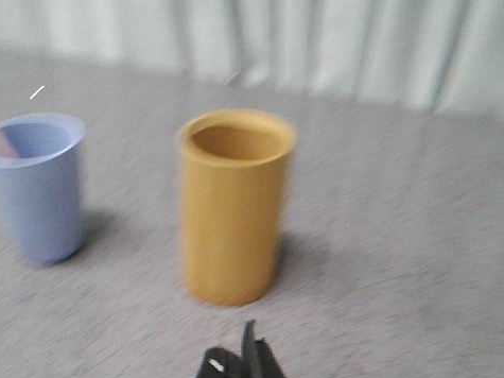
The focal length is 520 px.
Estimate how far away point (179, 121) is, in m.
0.691
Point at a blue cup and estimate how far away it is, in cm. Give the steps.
Position in the image: (33, 186)
Opposite edges: (16, 118), (79, 246)
Apparent size = sqrt((79 - 16)^2 + (246 - 118)^2) = 143 px
Physical size ≈ 12.0 cm
Distance from the camera = focal length * physical size / apparent size = 520 * 12.0 / 143 = 43.6 cm
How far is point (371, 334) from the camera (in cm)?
40.2
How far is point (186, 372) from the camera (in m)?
0.371
